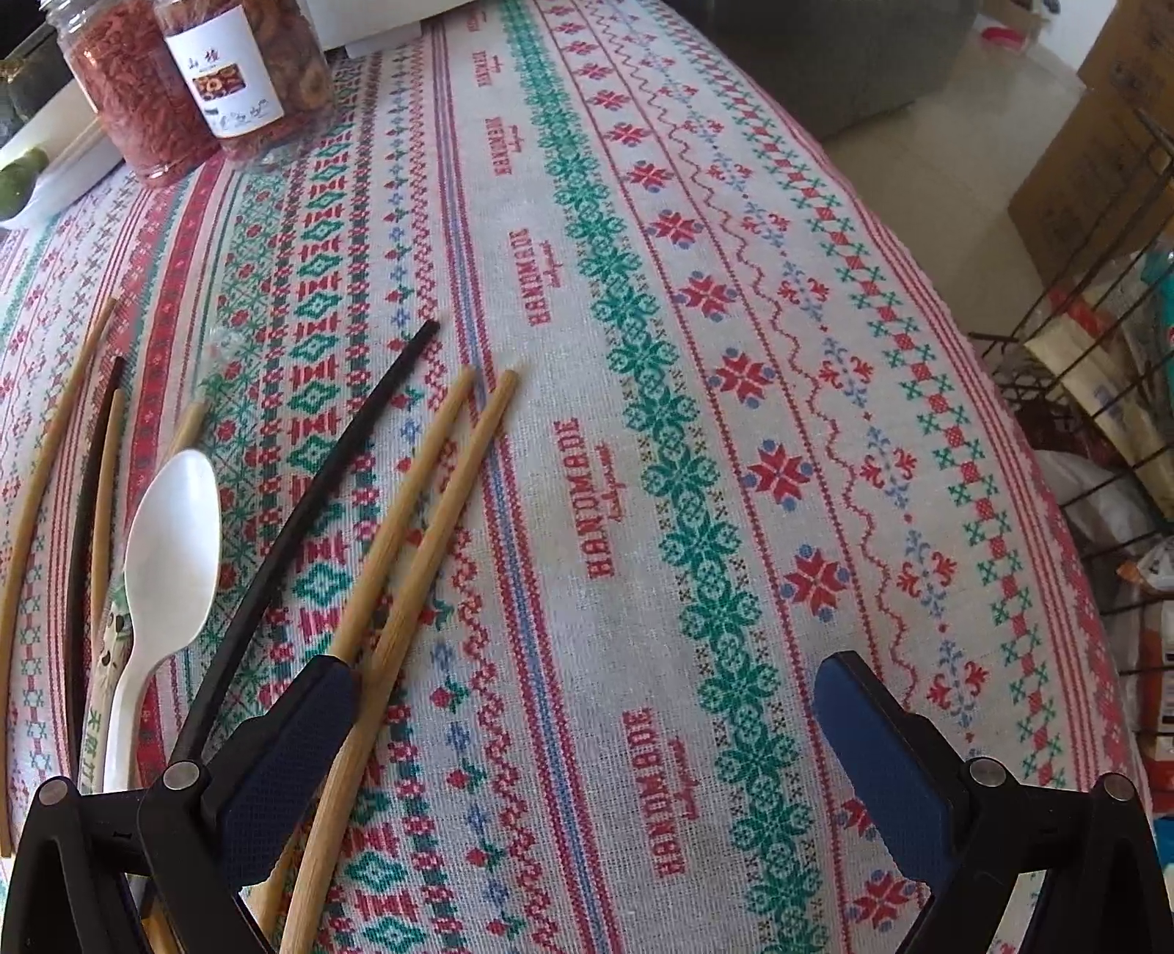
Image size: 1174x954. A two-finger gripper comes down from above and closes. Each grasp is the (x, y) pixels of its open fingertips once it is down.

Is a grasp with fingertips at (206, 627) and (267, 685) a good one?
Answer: Yes

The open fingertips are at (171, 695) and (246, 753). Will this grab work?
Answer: Yes

